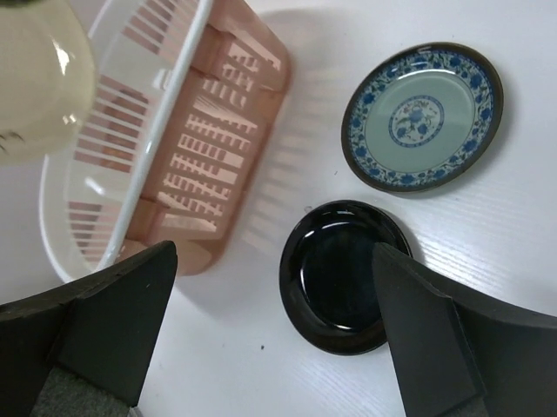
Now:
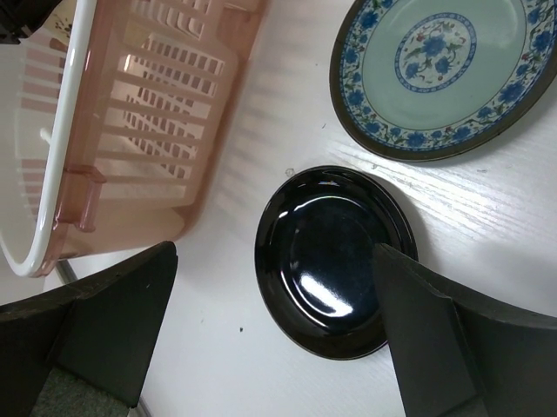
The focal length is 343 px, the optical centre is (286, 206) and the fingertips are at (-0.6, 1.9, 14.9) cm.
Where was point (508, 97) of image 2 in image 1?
[468, 148]
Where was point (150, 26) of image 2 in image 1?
[211, 98]
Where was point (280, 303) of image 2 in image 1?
[301, 310]
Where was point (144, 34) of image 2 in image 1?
[205, 103]
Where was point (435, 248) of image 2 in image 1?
[427, 259]
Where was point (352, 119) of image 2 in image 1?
[358, 166]
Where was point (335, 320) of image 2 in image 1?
[346, 322]
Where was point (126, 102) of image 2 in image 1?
[186, 150]
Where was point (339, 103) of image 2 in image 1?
[349, 155]
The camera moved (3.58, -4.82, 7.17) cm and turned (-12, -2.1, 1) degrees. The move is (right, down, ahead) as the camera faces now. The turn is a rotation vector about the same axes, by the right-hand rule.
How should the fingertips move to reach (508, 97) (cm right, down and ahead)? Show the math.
In image 1: (468, 148)
Lens distortion: small
With the camera's turn undone = (468, 148) rotated by (12, 2.1, -1) degrees = (495, 64)
Disparity in y = 64 - 97 = -33 px
Pixels from centre = 64 - 206 = -142 px
Depth = (focal length * move down - pixels from centre * move ahead) / disparity = (343 * (-4.82) - (-142) * 7.17) / (-33) = (-1653.26 - (-1018.14)) / (-33) = -635.12 / (-33) = 19.2 cm
Right of the camera ~ 12.7 cm
Down from the camera ~ -6.2 cm
Offset = (right, down, depth) - fingertips = (12.7, -6.2, 19.2) - (-0.6, 1.9, 14.9) = (13.3, -8.1, 4.3) cm
Is that point where the fingertips would close? no
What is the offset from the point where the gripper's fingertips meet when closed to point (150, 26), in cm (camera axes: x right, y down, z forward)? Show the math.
In image 1: (211, 98)
Lens distortion: small
With the camera's turn undone = (211, 98) rotated by (12, 2.1, -1) degrees = (215, 15)
Disparity in x = 215 - 150 = 65 px
Pixels from centre = 215 - 286 = -71 px
Depth = (focal length * move right - pixels from centre * move ahead) / disparity = (343 * 3.58 - (-71) * 7.17) / 65 = (1227.94 - (-509.07)) / 65 = 1737.01 / 65 = 26.7 cm
Right of the camera ~ -10.7 cm
Down from the camera ~ -14.2 cm
Offset = (right, down, depth) - fingertips = (-10.7, -14.2, 26.7) - (-0.6, 1.9, 14.9) = (-10.1, -16.1, 11.8) cm
Is that point where the fingertips would close? no
